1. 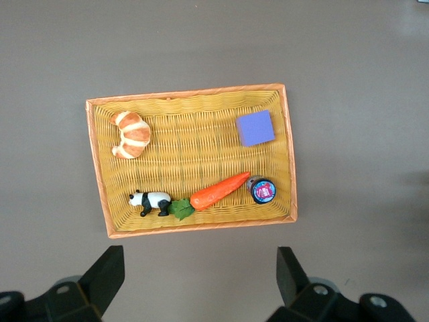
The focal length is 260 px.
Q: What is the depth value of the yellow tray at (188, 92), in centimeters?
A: 51.1 cm
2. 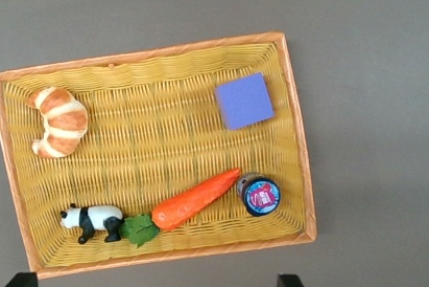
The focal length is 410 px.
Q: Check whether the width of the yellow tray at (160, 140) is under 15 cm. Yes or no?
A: no
